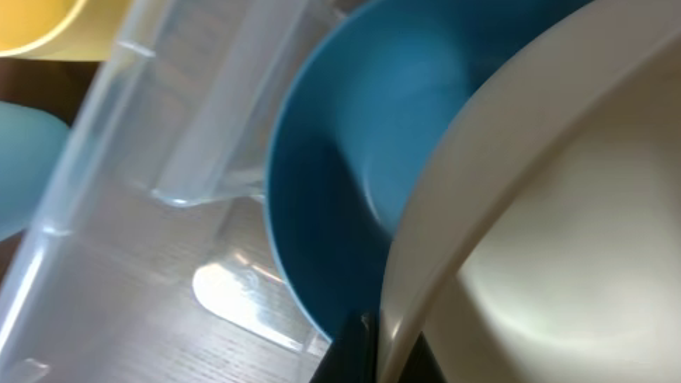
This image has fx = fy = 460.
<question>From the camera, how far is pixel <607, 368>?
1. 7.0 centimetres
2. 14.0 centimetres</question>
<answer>2</answer>
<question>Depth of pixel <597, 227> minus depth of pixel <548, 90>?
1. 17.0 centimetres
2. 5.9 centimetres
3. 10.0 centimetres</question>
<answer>2</answer>
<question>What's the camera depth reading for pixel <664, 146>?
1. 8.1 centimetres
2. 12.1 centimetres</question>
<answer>2</answer>
